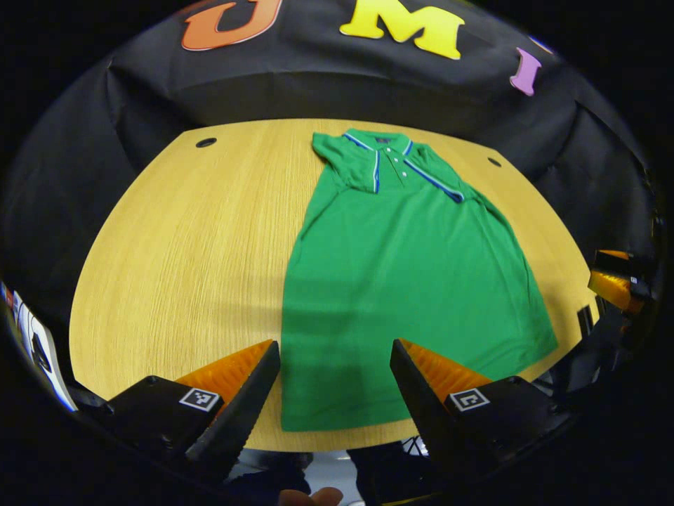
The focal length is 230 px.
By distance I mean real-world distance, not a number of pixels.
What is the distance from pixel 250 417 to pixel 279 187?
0.314 metres

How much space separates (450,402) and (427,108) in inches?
28.53

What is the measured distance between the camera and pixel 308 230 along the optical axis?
26.8 centimetres

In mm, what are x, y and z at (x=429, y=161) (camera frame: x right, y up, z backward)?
(186, 212, -394)

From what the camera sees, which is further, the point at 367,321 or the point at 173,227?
the point at 173,227

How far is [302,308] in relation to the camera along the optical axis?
21.0cm

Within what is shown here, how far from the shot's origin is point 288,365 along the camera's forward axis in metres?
0.177

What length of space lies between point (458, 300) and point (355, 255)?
0.134 meters

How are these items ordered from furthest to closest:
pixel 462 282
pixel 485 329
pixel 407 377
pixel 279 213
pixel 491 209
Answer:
pixel 491 209 → pixel 279 213 → pixel 462 282 → pixel 485 329 → pixel 407 377

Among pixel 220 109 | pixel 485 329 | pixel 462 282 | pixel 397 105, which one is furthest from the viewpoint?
pixel 397 105

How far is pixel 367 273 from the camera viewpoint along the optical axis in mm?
239

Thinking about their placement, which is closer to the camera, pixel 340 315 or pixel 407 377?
pixel 407 377

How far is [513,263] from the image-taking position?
261 millimetres

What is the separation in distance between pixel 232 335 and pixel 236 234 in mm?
137

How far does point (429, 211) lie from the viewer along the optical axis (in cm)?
30.7

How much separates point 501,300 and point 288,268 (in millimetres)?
268

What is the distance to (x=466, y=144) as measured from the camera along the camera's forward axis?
0.551 metres

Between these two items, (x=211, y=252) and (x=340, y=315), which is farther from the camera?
(x=211, y=252)

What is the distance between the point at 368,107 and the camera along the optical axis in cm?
48.8

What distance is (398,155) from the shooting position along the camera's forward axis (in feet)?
1.307

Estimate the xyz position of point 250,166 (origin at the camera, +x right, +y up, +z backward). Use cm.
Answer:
(-14.9, 17.0, -34.3)

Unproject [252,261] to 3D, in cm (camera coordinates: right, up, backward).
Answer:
(-9.4, -1.0, -23.8)

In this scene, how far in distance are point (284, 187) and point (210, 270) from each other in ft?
0.565
